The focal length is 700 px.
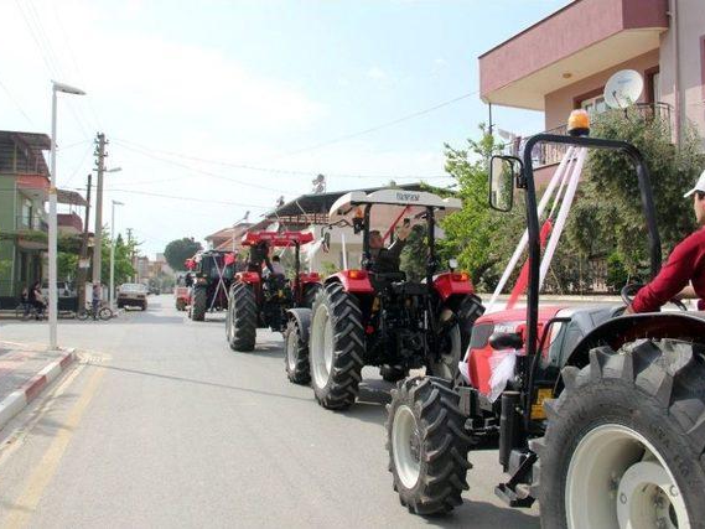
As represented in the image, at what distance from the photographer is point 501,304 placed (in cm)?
1030

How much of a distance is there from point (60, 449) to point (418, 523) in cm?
371

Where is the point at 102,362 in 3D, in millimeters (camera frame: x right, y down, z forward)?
(-4667, 1826, 13024)

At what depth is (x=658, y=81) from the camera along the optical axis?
1623 centimetres

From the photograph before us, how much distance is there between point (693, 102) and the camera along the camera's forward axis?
48.3ft

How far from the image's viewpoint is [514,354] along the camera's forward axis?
13.9ft

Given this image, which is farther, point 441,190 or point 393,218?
point 441,190

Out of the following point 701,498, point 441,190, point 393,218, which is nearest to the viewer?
point 701,498

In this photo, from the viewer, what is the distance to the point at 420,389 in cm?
469

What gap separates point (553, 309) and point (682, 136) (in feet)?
37.4

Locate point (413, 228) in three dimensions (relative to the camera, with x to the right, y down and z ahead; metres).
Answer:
(0.74, -0.44, 8.45)

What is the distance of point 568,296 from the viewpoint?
13.8 metres

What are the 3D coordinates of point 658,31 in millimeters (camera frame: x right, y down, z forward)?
(6796, -5172, 15359)

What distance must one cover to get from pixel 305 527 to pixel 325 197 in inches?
1468

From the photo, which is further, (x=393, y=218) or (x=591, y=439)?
(x=393, y=218)

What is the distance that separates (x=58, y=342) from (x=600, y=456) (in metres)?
16.4

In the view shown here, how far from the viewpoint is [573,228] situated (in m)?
14.6

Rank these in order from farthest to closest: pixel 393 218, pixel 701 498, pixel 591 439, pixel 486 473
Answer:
pixel 393 218 → pixel 486 473 → pixel 591 439 → pixel 701 498

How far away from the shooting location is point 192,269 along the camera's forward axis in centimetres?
2877

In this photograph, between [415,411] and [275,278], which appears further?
[275,278]

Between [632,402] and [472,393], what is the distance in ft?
6.85

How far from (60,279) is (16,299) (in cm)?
1801

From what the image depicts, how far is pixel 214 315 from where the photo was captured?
30.9 meters
